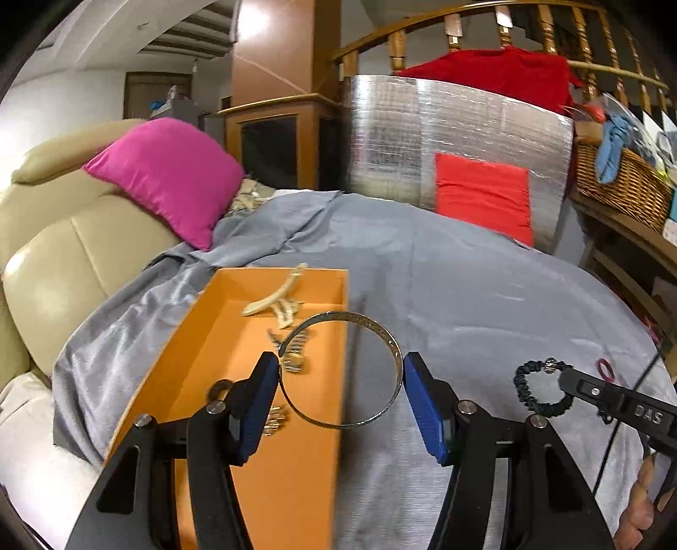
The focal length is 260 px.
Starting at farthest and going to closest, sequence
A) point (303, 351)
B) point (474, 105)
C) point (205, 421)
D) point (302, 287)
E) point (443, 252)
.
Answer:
point (474, 105) → point (443, 252) → point (302, 287) → point (303, 351) → point (205, 421)

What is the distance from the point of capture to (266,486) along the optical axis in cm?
17.7

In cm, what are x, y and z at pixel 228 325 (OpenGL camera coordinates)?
(-16.1, -5.2, -35.6)

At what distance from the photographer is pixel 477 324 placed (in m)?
0.370

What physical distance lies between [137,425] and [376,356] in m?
0.280

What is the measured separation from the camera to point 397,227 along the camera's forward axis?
0.650m

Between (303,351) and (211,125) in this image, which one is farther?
(211,125)

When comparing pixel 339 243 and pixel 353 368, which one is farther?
pixel 339 243

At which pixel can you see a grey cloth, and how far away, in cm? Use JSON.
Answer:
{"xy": [423, 275], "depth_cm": 50.8}

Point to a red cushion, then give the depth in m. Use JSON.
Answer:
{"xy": [482, 195], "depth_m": 0.809}

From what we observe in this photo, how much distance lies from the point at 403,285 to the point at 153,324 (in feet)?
1.468

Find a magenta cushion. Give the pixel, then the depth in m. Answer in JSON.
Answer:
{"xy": [169, 178], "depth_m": 0.446}

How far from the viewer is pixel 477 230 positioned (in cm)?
72.7

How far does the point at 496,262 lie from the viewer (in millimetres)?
581

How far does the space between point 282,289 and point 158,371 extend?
0.185 meters

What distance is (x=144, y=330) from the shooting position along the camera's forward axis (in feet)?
1.094

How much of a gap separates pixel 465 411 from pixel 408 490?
171 millimetres

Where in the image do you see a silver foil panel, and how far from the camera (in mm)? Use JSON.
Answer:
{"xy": [423, 126], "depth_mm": 868}

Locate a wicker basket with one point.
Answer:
(622, 186)

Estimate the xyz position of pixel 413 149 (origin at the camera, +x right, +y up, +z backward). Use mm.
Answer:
(316, 587, -937)

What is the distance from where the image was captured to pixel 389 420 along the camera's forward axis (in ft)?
0.772

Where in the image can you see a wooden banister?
(453, 25)

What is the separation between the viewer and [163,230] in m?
0.506
